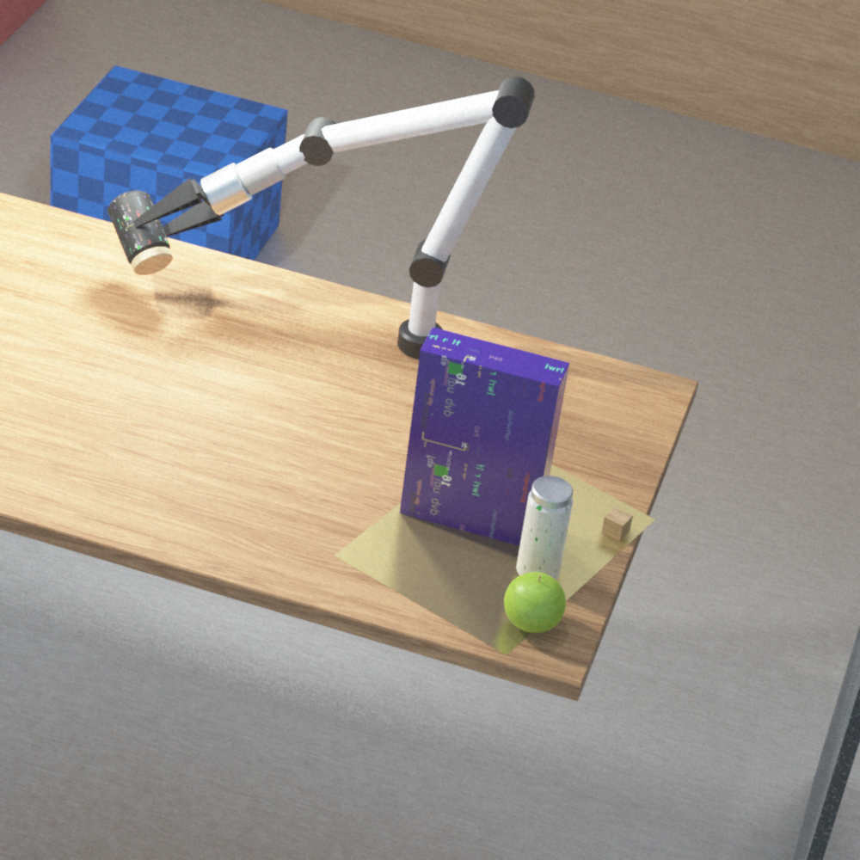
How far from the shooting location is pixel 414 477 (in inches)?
125.75

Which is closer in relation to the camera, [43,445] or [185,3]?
[43,445]

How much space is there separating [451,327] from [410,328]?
4.15 inches

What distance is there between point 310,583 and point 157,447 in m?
0.348

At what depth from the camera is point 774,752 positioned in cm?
400.3

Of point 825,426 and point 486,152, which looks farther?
point 825,426

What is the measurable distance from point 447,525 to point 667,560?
1230 millimetres

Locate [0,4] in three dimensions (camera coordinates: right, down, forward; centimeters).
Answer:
(-102.9, -101.8, 554.8)

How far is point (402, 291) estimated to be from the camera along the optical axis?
196.06 inches

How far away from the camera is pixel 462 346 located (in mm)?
3082

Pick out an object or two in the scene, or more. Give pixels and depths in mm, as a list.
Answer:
- jar [545,526]: 3081 mm

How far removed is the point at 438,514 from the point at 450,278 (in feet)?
6.152

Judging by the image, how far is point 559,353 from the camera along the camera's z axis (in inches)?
140.94

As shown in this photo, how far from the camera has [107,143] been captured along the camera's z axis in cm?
476.1

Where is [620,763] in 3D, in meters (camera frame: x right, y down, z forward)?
(0.324, 0.567, 3.944)

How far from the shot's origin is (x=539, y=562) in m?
3.119

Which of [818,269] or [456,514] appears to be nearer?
[456,514]

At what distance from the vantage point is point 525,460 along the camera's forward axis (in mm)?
3121
